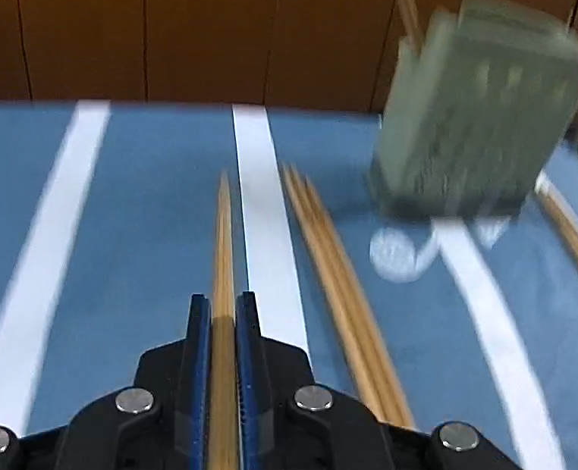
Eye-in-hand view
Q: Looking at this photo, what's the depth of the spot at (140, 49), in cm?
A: 126.4 cm
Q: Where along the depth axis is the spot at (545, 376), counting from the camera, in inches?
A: 9.5 in
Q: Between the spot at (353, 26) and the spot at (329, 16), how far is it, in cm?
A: 8.9 cm
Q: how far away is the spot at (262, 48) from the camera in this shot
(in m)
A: 1.346 m
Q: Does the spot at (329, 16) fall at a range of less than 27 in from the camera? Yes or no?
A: no
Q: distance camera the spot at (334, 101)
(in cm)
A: 153.8 cm
